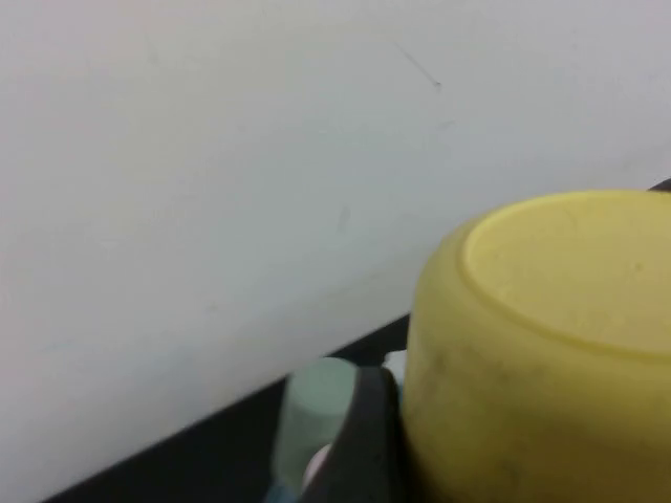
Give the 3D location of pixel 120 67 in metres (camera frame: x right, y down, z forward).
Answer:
(-0.156, -0.137, 0.462)

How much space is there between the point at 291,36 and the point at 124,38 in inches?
5.34

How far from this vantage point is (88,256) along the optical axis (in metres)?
0.511

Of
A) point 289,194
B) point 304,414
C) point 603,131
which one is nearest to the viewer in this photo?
point 304,414

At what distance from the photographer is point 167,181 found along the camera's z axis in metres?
0.521

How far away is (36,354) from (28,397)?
0.141 ft

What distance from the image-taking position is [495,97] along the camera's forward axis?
696mm

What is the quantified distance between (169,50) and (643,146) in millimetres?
710

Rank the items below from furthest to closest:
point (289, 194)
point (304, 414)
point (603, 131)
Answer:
point (603, 131) → point (289, 194) → point (304, 414)

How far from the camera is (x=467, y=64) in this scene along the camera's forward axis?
0.649 m

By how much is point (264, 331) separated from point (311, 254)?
0.313ft

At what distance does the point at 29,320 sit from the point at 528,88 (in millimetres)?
557

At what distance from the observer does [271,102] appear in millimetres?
541

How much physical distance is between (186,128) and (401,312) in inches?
14.66

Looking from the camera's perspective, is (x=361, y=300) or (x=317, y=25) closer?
(x=317, y=25)

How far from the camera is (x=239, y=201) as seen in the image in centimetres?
56.9

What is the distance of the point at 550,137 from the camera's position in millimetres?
784

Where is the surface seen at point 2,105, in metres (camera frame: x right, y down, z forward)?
(-0.225, -0.102, 0.431)

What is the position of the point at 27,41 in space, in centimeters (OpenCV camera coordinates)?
(-20.4, -14.3, 42.3)

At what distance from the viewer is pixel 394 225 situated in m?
0.699

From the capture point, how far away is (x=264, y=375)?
27.16 inches

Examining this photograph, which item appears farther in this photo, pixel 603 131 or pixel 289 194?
pixel 603 131
